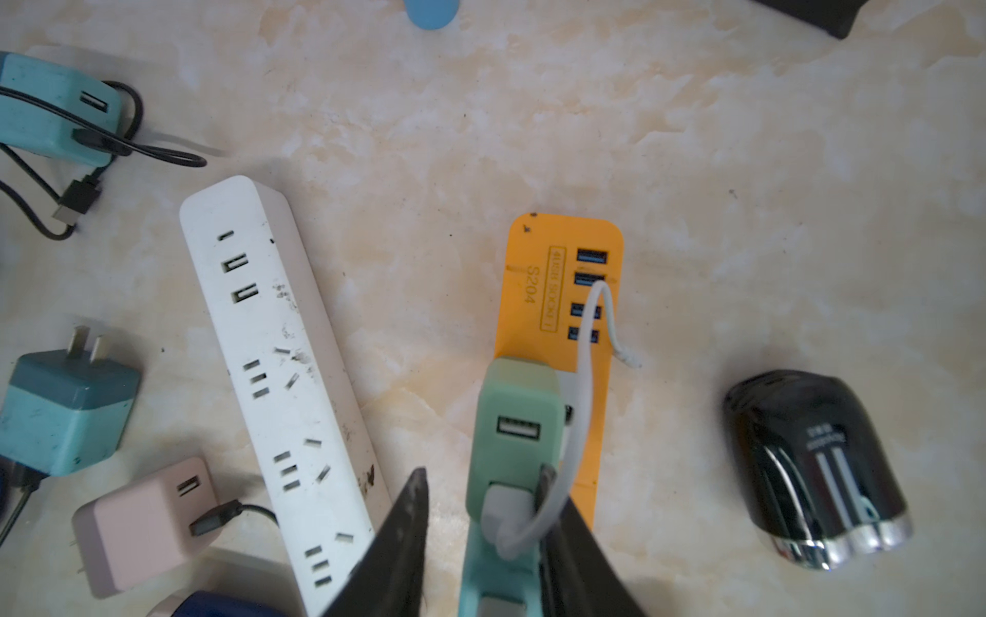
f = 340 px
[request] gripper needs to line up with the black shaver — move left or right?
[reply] right
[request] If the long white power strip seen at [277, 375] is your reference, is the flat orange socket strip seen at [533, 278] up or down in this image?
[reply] up
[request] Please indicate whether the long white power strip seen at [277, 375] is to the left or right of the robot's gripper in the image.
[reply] left
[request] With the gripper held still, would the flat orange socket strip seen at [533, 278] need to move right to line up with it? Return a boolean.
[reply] False
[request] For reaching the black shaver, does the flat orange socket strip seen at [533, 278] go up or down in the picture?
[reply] down
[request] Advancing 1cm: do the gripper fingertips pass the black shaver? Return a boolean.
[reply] False
